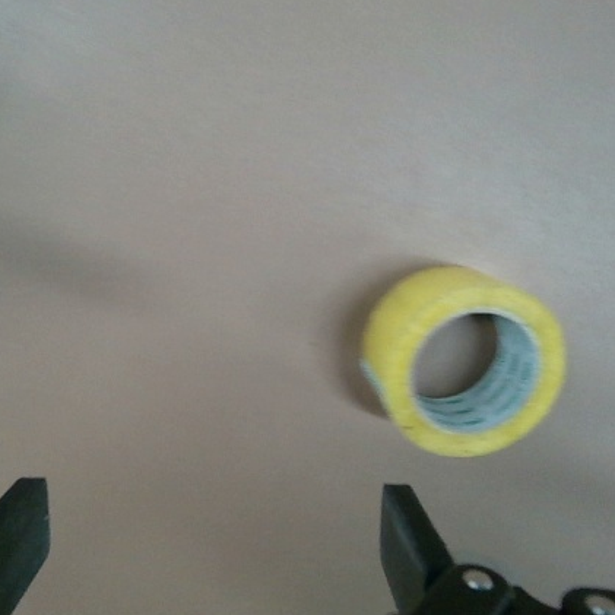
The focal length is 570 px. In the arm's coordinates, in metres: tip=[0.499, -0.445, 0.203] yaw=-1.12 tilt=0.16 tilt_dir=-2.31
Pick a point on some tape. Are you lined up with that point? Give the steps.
Tape: at (475, 421)
Where the gripper would land: (215, 321)
Gap right in the image ≈ 0.159 m
Gap up in the image ≈ -0.059 m
Image right, in the arm's axes = (cos(yaw), sin(yaw)) = (cos(-1.12), sin(-1.12)) = (0.436, -0.900)
Image up, in the arm's axes = (-sin(yaw), cos(yaw)) = (0.900, 0.436)
Move = gap right * image right + gap up * image up = 0.159 * (0.436, -0.900) + (-0.059) * (0.900, 0.436) = (0.016, -0.169) m
Goal = tip + move = (0.499, -0.445) + (0.016, -0.169) = (0.515, -0.614) m
Length of the move = sqrt(0.016^2 + (-0.169)^2) = 0.170 m
Lined up (within 0.02 m)? 0.170 >= 0.02, so no
